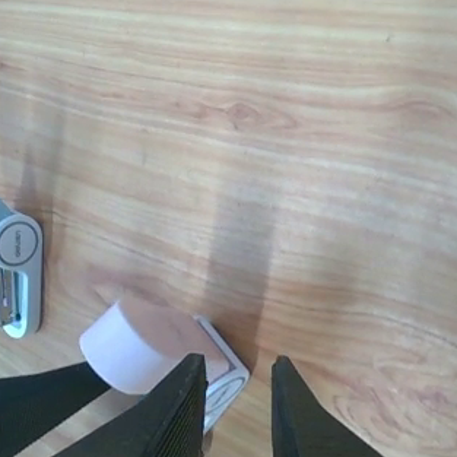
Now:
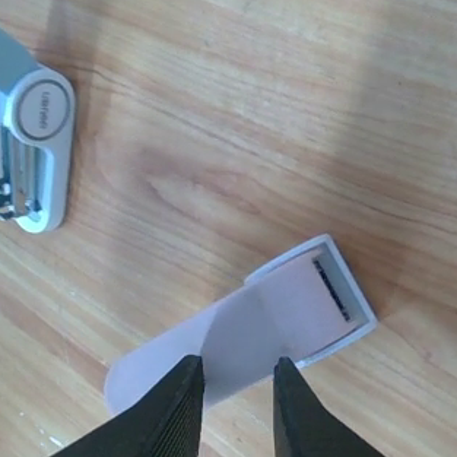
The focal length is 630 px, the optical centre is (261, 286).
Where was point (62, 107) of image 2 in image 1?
[31, 240]
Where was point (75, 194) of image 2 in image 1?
[46, 304]
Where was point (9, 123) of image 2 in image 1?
out of view
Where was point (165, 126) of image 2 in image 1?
[102, 247]
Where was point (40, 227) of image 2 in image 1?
[21, 332]
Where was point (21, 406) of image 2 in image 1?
out of view
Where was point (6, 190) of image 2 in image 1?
out of view
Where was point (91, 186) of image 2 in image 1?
[57, 297]
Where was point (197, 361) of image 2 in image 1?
on the gripper
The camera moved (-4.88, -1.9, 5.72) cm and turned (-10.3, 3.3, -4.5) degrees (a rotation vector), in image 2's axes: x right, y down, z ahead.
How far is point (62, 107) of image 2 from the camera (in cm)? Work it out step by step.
Match in image 1: (31, 240)
Lens distortion: small
Without the rotation = (31, 240) rotated by (10.3, -3.3, 4.5) degrees = (-10, 100)
Parallax in x = -10 − 62 = -72 px
Pixels from centre = -10 − 261 = -271 px
Depth = (focal length × move right − pixels from centre × move ahead) ÷ parallax = (630 × (-4.88) − (-271) × 5.72) ÷ (-72) = (-3074.4 − (-1550.12)) ÷ (-72) = -1524.28 ÷ (-72) = 21.2 cm
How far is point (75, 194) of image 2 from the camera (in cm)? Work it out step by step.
Match in image 1: (46, 304)
Lens distortion: small
Without the rotation = (46, 304) rotated by (10.3, -3.3, 4.5) degrees = (5, 170)
Parallax in x = 5 − 75 = -70 px
Pixels from centre = 5 − 261 = -256 px
Depth = (focal length × move right − pixels from centre × move ahead) ÷ parallax = (630 × (-4.88) − (-256) × 5.72) ÷ (-70) = (-3074.4 − (-1464.32)) ÷ (-70) = -1610.08 ÷ (-70) = 23.0 cm
